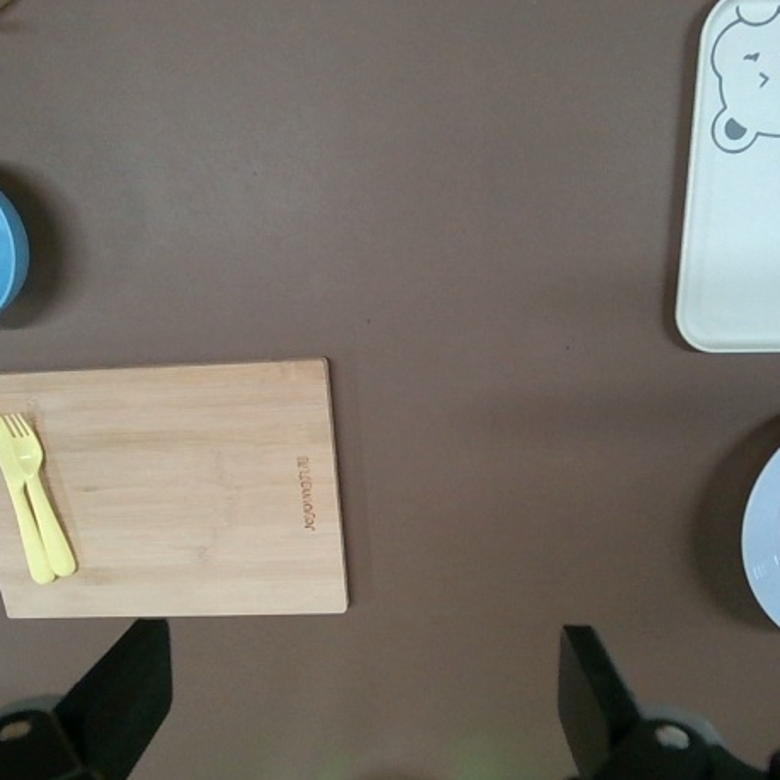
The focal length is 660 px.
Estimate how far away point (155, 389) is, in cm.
56.3
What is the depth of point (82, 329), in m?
0.564
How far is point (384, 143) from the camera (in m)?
0.515
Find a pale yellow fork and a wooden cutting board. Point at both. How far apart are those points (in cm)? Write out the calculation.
Pale yellow fork: at (24, 443), depth: about 57.4 cm
Wooden cutting board: at (191, 474), depth: about 58.2 cm
Difference across the image: about 14.7 cm
Depth difference = 58.2 - 57.4 = 0.8 cm
Distance = sqrt(difference across the image^2 + depth difference^2) = sqrt(14.7^2 + 0.8^2) = 14.7 cm
